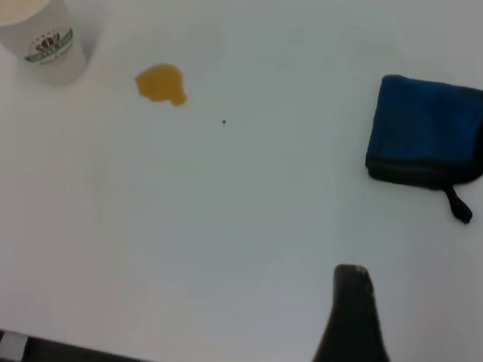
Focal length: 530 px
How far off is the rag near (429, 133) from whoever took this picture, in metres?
The camera is 0.520 metres from the rag near (429, 133).
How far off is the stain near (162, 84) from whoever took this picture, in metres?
The camera is 0.596 metres from the stain near (162, 84).
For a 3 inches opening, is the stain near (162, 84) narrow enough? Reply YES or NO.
YES
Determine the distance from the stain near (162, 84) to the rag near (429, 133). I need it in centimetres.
About 29.2 centimetres, straight-line.
